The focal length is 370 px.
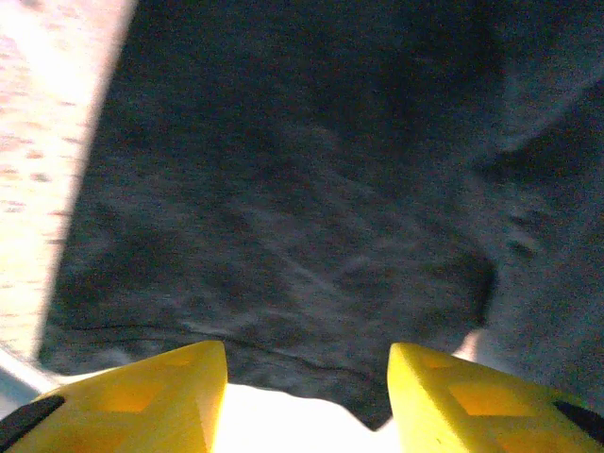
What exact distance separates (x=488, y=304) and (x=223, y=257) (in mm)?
129

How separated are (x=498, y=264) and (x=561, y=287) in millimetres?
36

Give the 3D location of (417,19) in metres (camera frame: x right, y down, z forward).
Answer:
(0.033, -0.059, 0.104)

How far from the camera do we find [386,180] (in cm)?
13.0

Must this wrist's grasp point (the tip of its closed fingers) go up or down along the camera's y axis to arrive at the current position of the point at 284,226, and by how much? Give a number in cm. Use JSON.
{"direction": "up", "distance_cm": 3.4}

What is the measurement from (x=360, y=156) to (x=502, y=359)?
14.8 centimetres

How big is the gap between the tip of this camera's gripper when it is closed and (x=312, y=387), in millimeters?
108

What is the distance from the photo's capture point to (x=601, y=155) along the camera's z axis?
0.137 m

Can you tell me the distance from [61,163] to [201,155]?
0.041m

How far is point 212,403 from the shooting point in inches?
3.22

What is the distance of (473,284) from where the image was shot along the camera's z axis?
165 millimetres

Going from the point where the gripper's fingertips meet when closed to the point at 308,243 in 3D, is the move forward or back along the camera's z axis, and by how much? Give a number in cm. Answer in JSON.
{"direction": "forward", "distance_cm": 4.5}

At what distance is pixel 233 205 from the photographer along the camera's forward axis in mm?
125

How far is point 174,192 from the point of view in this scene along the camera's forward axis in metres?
0.120

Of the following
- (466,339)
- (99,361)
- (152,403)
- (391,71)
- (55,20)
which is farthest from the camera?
(466,339)

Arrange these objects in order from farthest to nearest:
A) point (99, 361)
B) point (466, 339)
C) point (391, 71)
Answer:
point (466, 339)
point (99, 361)
point (391, 71)

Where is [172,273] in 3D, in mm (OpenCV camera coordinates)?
(-48, 18, 136)

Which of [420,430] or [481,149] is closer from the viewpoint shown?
[420,430]

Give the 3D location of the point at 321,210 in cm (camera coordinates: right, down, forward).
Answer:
(0.7, -0.5, 13.2)

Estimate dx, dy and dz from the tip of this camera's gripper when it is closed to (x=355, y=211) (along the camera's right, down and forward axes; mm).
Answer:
(18, -39, 41)

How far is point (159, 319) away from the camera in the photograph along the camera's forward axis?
0.147 metres

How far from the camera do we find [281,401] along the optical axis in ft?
0.627

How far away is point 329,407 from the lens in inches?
7.95

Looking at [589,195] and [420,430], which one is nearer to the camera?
[420,430]

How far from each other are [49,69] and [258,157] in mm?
60

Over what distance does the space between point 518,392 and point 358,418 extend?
0.167 m

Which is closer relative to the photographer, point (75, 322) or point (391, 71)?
point (391, 71)
